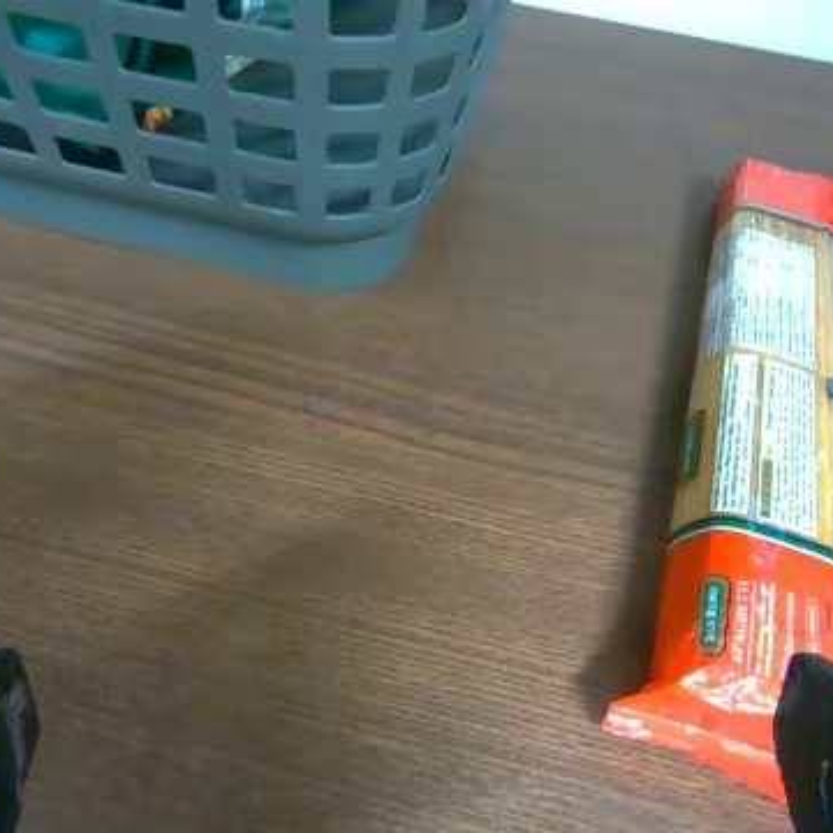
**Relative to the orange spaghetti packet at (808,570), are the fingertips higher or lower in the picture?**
Lower.

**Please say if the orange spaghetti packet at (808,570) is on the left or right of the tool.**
Right.

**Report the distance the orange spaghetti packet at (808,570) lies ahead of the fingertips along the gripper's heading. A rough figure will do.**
4 inches.

